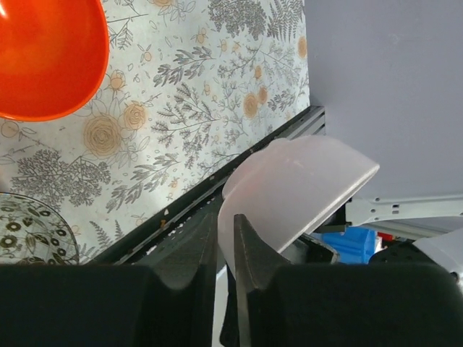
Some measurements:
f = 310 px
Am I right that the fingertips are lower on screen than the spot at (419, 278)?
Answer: no
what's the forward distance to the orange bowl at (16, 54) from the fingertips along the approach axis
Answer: 0.096 m
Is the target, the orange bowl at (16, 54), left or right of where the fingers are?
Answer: left
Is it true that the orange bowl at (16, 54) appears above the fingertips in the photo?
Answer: yes
